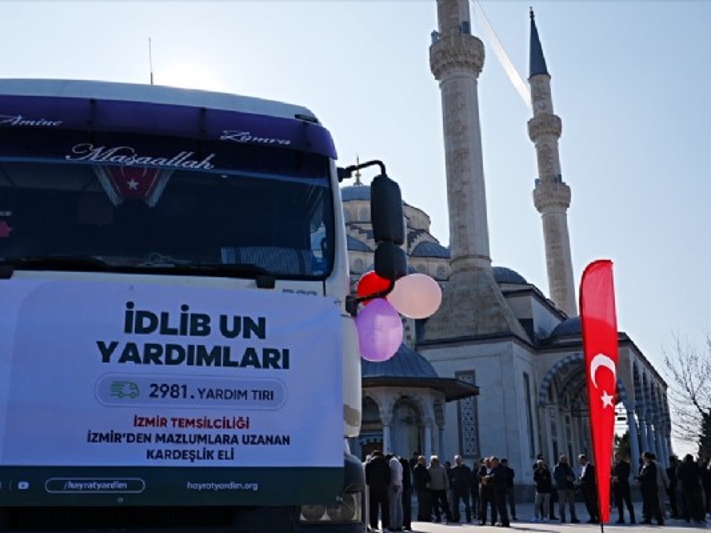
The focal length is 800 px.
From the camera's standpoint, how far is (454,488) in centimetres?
1691

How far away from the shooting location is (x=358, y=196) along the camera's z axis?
51031 mm

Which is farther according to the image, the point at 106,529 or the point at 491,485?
the point at 491,485

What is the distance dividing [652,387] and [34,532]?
36433 mm

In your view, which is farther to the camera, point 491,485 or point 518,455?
point 518,455

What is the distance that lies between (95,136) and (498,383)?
25.6m

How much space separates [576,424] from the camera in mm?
37133

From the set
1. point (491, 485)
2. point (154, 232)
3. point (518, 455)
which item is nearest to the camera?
point (154, 232)

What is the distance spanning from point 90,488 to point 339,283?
1.56 m

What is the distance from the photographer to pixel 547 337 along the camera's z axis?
3267 centimetres

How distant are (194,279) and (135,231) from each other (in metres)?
0.41

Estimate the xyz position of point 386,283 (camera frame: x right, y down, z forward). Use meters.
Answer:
(0.18, 0.10, 4.60)

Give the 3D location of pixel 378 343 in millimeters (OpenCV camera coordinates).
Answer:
(139, 472, 4918)

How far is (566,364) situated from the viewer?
31221 millimetres

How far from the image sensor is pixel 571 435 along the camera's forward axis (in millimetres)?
36520

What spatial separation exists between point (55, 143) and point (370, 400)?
2049 cm

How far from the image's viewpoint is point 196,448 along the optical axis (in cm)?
339

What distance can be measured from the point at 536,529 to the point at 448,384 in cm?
925

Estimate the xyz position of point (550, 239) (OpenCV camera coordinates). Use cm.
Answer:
(1070, -151, 4442)

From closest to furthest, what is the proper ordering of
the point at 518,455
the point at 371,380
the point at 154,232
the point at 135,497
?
the point at 135,497
the point at 154,232
the point at 371,380
the point at 518,455

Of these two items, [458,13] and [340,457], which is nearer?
[340,457]

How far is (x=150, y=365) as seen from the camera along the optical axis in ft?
11.4

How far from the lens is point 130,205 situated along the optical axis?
3.97 m
